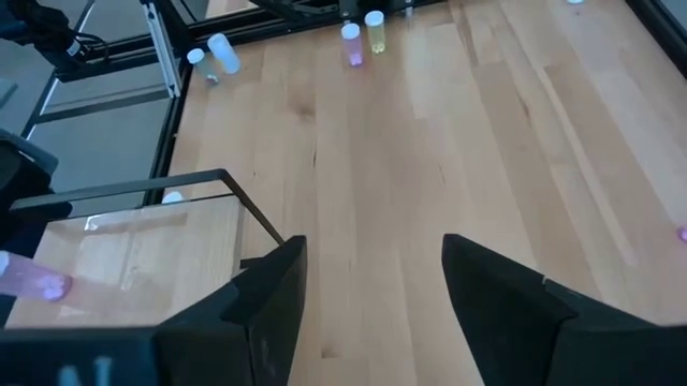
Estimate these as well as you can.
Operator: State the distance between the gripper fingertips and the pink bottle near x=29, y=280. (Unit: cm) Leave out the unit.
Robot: 29.4
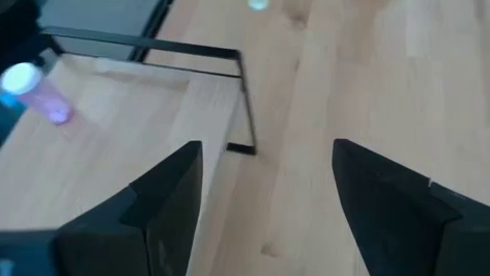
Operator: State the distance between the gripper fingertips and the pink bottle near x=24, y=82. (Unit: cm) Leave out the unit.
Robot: 23.0
